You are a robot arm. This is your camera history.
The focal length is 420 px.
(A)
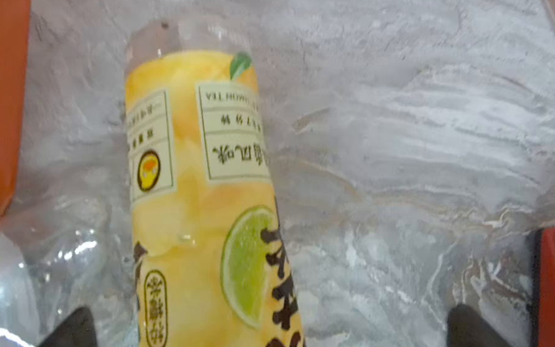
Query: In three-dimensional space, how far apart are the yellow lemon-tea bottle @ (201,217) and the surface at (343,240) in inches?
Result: ~3.5 inches.
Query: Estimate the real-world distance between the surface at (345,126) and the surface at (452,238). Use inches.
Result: ~3.1 inches.
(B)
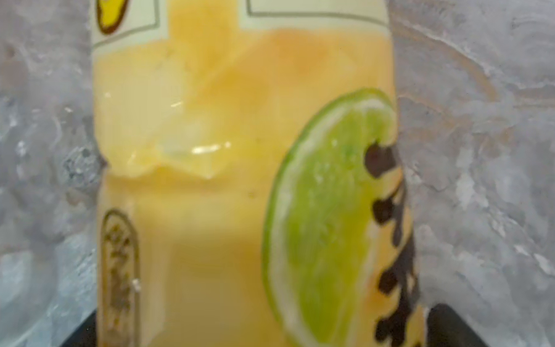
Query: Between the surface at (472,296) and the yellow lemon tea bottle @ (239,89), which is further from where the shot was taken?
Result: The surface at (472,296).
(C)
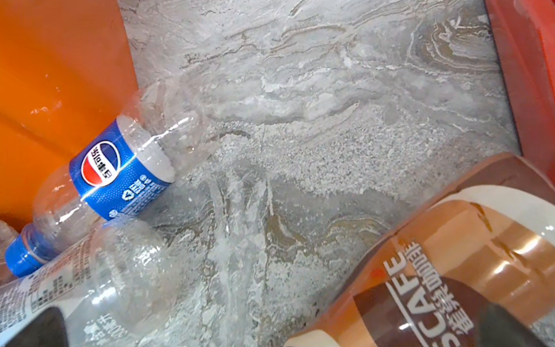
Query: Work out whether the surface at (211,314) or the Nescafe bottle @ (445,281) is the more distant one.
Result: The surface at (211,314).
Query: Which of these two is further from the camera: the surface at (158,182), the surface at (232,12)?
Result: The surface at (232,12).
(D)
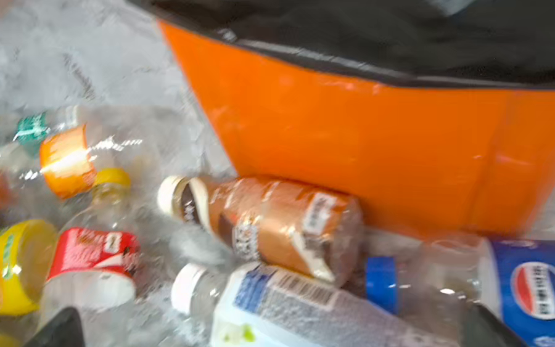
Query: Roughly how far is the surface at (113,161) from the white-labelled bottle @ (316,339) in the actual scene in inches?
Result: ~8.7 inches.
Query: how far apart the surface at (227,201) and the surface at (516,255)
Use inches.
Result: ~7.1 inches.
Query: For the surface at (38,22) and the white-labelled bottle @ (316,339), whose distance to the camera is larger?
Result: The surface at (38,22).
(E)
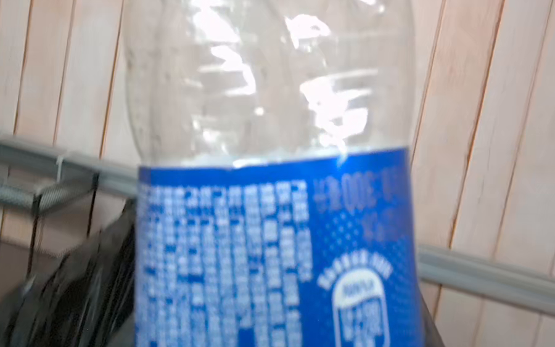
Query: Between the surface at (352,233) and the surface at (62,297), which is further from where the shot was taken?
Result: The surface at (62,297).
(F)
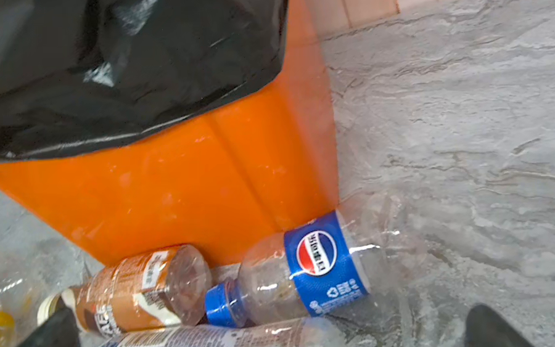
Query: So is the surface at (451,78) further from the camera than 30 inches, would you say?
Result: No.
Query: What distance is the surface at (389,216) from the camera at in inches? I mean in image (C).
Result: ~9.8 inches.
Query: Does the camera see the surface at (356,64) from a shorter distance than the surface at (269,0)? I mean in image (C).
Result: Yes.
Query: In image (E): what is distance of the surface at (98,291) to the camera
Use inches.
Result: ~13.8 inches.
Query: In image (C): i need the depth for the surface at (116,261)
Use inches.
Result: ~9.0 inches.
